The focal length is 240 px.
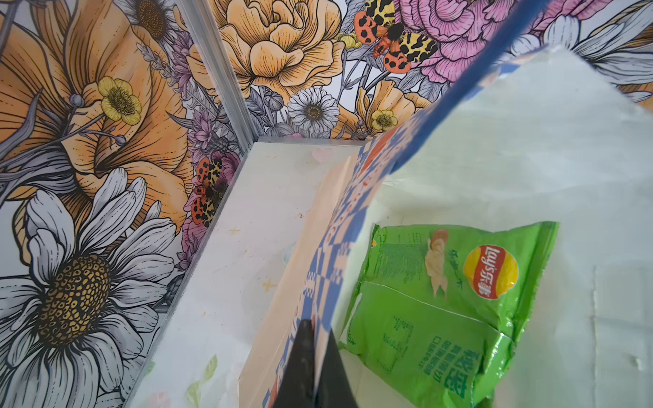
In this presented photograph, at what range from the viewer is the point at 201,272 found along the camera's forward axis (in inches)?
17.43

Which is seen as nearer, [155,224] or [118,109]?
[118,109]

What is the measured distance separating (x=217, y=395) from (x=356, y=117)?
1.801 ft

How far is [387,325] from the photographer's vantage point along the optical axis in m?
0.21

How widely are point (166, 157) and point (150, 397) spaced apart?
13.73 inches

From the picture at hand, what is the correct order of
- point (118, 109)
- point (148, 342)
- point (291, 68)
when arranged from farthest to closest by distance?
point (291, 68) → point (148, 342) → point (118, 109)

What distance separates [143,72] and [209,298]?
1.177 feet

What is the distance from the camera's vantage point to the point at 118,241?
34.6 centimetres

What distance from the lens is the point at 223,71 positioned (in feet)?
1.68

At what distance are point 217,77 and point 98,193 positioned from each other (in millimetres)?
324

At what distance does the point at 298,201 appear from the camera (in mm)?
513

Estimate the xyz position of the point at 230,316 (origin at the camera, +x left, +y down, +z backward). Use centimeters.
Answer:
(16.0, 17.3, -39.7)

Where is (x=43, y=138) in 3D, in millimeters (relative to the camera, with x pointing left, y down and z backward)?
(316, -68, -251)

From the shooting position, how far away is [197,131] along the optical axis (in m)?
0.48

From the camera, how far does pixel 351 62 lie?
0.47m

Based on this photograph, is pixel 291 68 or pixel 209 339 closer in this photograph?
pixel 209 339

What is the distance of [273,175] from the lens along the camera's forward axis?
0.56m

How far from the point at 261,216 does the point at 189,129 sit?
8.46 inches

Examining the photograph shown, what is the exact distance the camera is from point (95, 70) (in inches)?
11.50

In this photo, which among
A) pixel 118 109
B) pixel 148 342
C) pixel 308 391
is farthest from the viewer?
pixel 148 342

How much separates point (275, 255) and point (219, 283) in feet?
0.35

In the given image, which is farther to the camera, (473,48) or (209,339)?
(473,48)

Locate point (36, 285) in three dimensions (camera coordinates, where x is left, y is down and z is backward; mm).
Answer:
(331, 87, -260)
